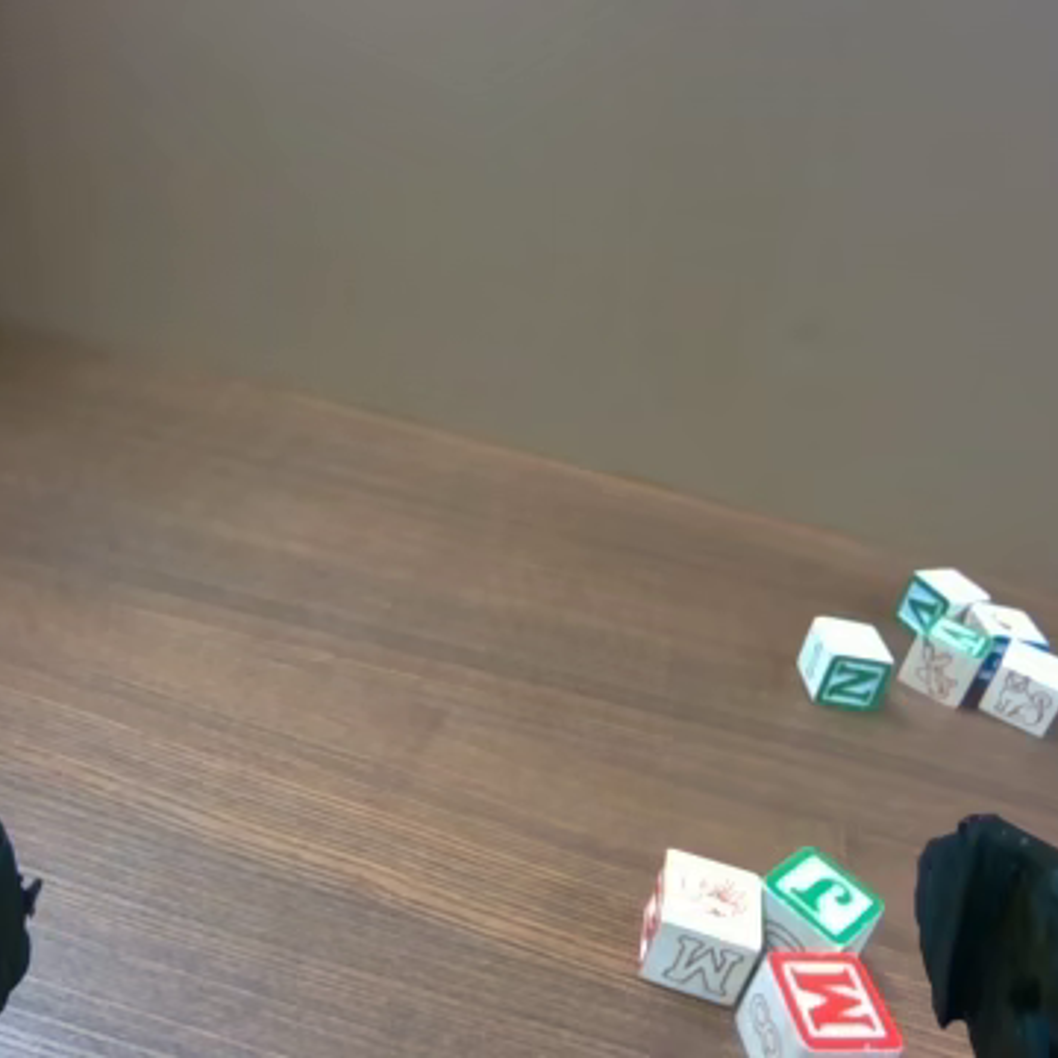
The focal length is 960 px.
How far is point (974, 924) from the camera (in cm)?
9.0
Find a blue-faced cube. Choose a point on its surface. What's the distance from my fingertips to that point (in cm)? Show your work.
Where the fingertips would meet: pixel (478, 867), depth ~ 9.5 cm
Blue-faced cube: pixel (847, 662), depth ~ 43.0 cm
Forward = object depth - fingertip depth = 43.0 - 9.5 = 33.5 cm
Right of the fingertips ~ 16.3 cm
Down from the fingertips ~ 2.6 cm
Straight-line distance = sqrt(forward**2 + right**2 + down**2) = sqrt(33.5**2 + 16.3**2 + 2.6**2) = 37.3 cm
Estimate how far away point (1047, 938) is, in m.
0.079
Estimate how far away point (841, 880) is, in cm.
30.5
